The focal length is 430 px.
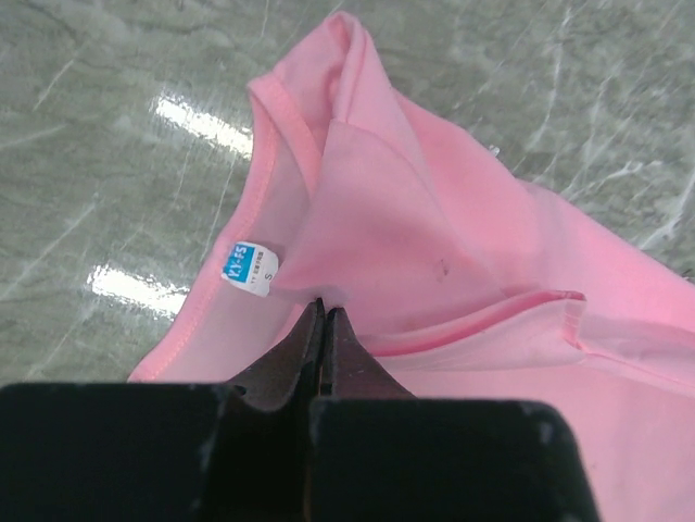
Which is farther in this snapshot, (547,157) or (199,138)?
(547,157)

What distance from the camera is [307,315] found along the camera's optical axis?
5.09 inches

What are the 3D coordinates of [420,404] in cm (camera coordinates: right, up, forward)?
(0.6, -1.1, 3.3)

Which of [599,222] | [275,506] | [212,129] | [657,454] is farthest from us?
[657,454]

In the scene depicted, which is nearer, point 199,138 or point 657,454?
point 199,138

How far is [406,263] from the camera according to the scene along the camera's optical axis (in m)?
0.221

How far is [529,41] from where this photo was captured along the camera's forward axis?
24.7 centimetres

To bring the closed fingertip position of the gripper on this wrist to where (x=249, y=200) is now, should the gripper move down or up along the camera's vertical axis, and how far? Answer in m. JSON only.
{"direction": "up", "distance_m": 0.052}

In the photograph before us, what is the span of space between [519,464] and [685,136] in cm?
34.3

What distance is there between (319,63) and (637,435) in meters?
0.347

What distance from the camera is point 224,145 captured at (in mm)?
224

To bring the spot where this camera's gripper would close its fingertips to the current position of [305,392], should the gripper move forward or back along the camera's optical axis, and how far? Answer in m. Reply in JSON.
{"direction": "back", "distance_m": 0.071}

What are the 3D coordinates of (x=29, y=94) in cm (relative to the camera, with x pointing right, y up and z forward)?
(-15.3, 8.2, 20.3)

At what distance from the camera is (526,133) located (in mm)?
257

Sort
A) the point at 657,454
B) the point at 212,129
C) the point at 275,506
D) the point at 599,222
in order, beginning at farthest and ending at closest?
the point at 657,454
the point at 599,222
the point at 212,129
the point at 275,506

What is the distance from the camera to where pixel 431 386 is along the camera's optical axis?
0.900 ft

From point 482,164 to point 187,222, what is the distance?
0.168m

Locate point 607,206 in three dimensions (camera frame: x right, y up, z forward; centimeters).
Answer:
(17.2, 3.8, 27.7)

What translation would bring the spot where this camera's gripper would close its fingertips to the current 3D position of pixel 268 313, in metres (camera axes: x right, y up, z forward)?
(-0.038, -0.011, 0.092)

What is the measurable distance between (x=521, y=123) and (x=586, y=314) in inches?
5.18

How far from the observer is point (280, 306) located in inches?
9.49

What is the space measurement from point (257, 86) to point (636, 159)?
24.4 centimetres

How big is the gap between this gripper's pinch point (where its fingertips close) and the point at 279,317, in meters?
0.100

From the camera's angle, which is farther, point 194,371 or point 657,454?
point 657,454

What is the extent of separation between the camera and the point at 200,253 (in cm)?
23.2

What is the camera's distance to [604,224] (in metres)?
0.279

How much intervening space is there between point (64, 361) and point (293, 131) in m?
0.175
